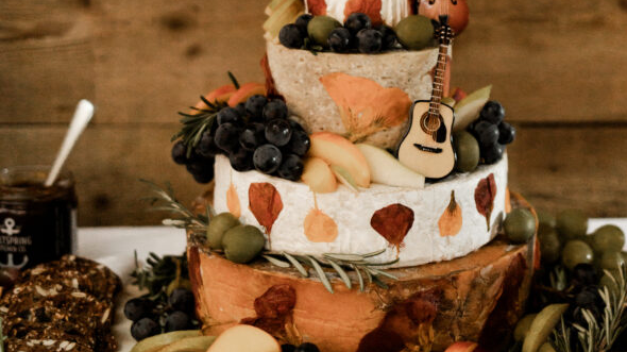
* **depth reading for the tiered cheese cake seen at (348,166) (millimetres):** 961
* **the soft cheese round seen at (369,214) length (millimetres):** 191
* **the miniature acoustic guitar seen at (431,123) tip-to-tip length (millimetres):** 107
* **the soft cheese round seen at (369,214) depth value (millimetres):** 953
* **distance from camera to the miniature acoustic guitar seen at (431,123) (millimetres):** 958
